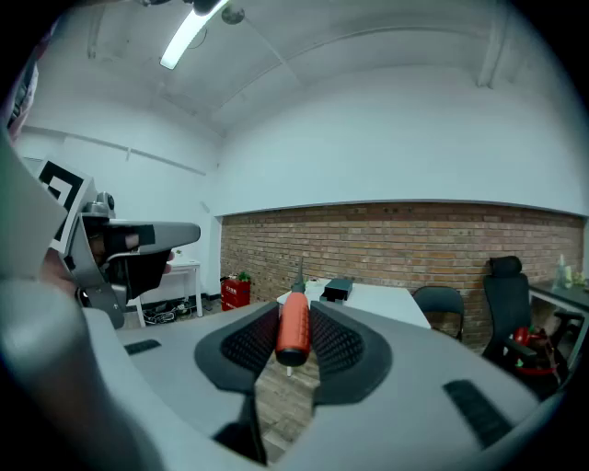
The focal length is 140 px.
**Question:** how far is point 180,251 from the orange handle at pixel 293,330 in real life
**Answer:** 2.30 m

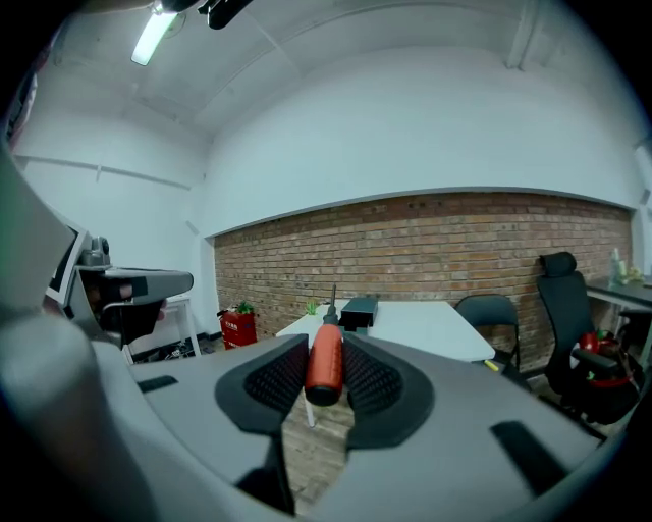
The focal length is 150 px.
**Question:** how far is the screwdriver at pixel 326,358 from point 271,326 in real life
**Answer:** 1.51 m

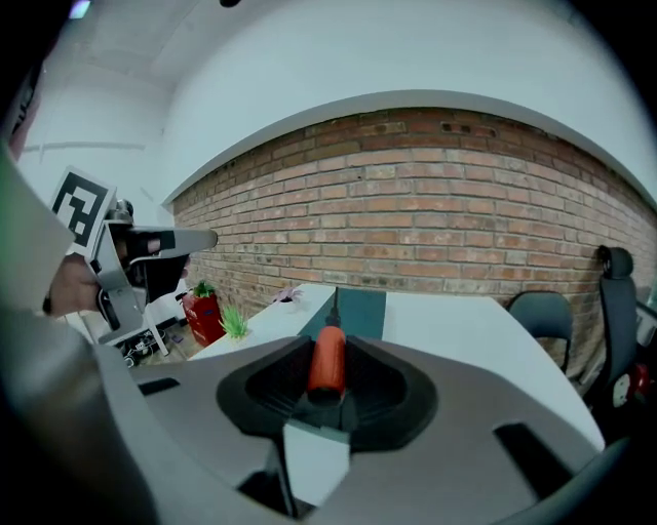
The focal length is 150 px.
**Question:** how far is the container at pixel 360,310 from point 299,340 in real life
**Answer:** 0.26 m

